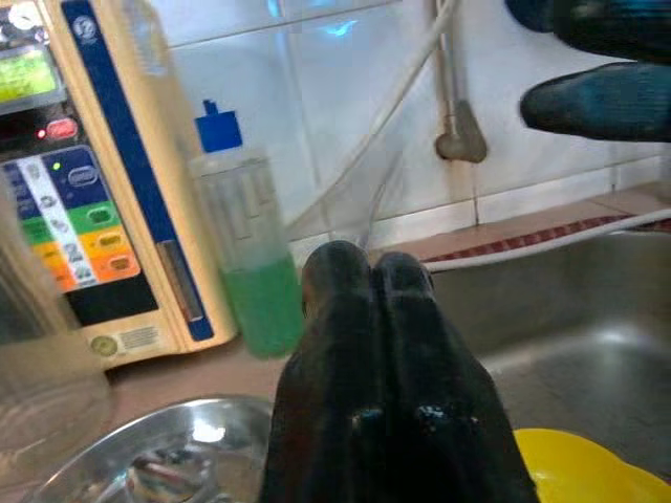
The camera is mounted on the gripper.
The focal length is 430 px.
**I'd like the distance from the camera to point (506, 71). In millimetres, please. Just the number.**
492

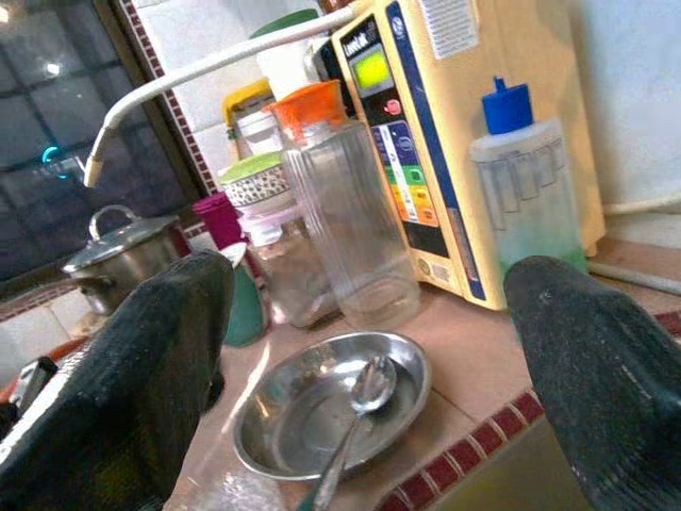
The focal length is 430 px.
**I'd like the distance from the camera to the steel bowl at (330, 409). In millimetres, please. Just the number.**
363

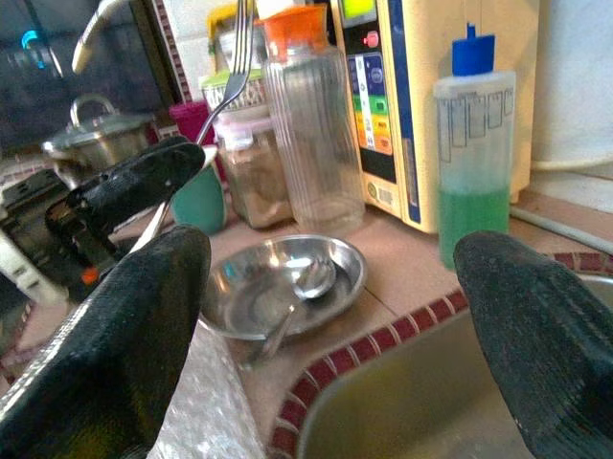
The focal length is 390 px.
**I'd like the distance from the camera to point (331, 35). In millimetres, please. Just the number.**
425

